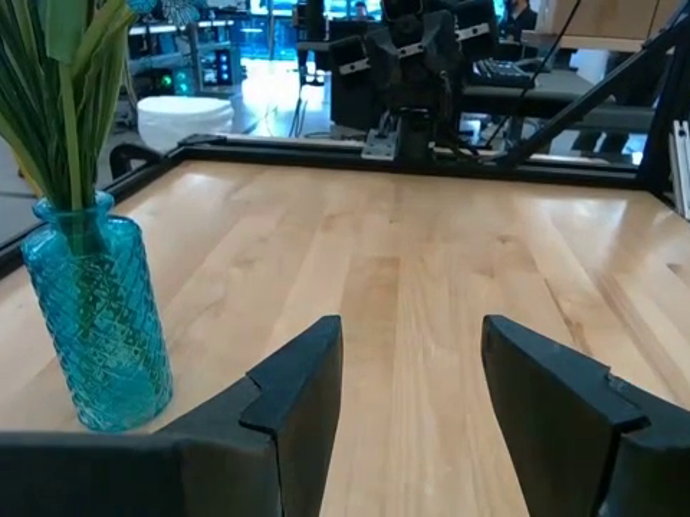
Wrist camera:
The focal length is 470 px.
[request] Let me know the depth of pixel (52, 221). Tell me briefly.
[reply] The distance from the camera to pixel (52, 221) is 23.4 centimeters.
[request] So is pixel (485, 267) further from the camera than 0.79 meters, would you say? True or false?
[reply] False.
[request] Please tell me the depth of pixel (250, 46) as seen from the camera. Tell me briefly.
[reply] Relative to the camera, pixel (250, 46) sits at a depth of 430.3 centimeters.
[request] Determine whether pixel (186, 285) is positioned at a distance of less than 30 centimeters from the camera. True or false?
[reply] False.
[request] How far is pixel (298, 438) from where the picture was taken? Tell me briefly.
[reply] From the lens, pixel (298, 438) is about 6.7 centimeters away.
